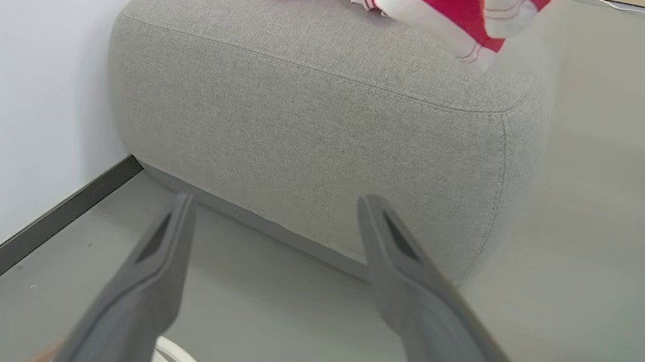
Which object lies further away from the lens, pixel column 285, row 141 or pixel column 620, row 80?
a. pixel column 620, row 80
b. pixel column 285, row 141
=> a
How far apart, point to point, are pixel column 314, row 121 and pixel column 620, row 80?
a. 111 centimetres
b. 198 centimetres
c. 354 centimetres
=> a
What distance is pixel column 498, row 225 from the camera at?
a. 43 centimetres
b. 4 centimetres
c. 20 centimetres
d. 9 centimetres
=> a
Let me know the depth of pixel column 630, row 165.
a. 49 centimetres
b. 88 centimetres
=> b
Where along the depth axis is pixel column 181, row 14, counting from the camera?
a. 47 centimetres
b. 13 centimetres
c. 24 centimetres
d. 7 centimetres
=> a
